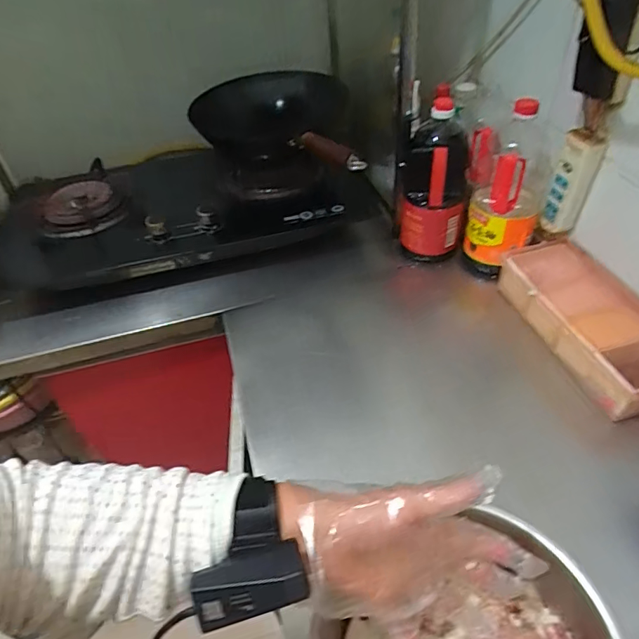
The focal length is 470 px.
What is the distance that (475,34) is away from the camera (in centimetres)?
107.4

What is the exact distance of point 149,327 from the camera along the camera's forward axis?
83.8 cm

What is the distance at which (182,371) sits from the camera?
3.202ft

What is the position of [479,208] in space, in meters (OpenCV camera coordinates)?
(0.279, -0.194, 0.821)

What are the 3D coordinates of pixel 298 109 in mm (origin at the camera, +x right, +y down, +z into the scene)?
(-46, -452, 1015)

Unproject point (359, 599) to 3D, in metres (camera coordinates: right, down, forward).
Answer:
(0.028, 0.198, 0.334)

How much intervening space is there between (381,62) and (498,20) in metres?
0.236

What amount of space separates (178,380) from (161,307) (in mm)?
186

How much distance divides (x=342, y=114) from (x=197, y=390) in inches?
27.11

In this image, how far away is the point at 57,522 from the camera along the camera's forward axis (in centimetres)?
29.3

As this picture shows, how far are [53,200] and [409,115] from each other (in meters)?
0.707

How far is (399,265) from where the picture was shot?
91.6 centimetres

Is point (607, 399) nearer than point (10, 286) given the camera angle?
Yes

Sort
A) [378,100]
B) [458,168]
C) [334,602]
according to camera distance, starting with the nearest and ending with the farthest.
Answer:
[334,602] < [458,168] < [378,100]

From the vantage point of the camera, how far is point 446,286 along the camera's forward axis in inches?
33.44

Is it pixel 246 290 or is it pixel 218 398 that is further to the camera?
pixel 218 398

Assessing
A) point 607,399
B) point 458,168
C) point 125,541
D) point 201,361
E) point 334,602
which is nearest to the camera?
point 125,541

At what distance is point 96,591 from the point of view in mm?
295

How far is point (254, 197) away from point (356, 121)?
320 mm

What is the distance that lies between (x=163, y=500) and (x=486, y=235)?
0.696 metres

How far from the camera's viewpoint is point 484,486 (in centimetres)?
31.5

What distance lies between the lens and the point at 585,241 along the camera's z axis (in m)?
0.802

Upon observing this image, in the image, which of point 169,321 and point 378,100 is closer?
point 169,321
